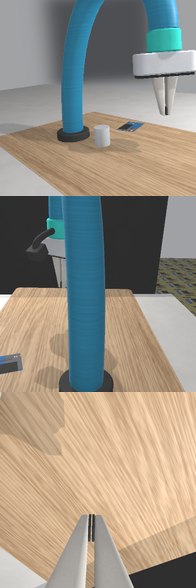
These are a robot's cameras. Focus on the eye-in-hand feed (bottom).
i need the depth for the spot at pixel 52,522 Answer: 22.8 centimetres
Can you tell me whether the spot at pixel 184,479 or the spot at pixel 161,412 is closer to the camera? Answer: the spot at pixel 161,412
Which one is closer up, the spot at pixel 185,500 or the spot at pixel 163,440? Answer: the spot at pixel 163,440
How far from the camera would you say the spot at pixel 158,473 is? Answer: 19.2 centimetres
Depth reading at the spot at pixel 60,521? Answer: 22.8 centimetres
